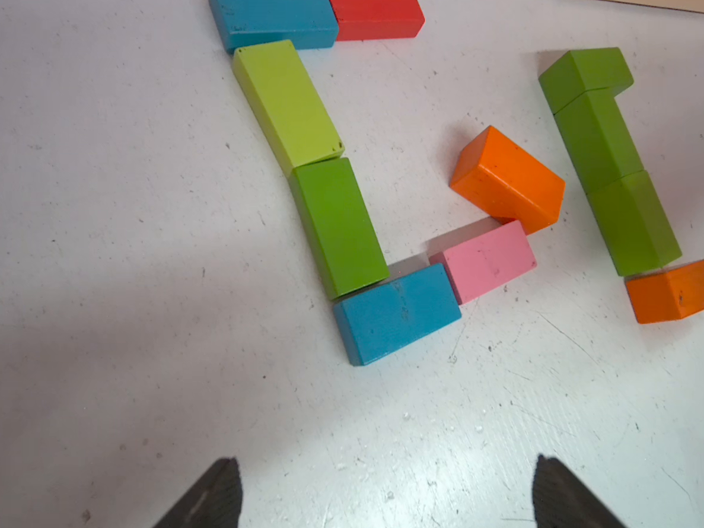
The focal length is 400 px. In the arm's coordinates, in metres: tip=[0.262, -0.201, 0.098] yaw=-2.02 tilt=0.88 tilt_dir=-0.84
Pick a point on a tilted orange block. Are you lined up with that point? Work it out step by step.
Tilted orange block: at (508, 181)
Spot straight below the gripper: (298, 444)
Gap right in the image ≈ 0.101 m
Gap up in the image ≈ 0.124 m
Image right, in the arm's axes = (cos(yaw), sin(yaw)) = (cos(-2.02), sin(-2.02)) = (-0.434, -0.901)
Image up, in the arm's axes = (-sin(yaw), cos(yaw)) = (0.901, -0.434)
Move = gap right × image right + gap up × image up = 0.101 × (-0.434, -0.901) + 0.124 × (0.901, -0.434) = (0.068, -0.145) m
Goal = tip + move = (0.262, -0.201) + (0.068, -0.145) = (0.330, -0.346) m
Length of the move = √(0.068² + (-0.145)²) = 0.160 m
Lined up (within 0.02 m)? 0.160 ≥ 0.02, so no
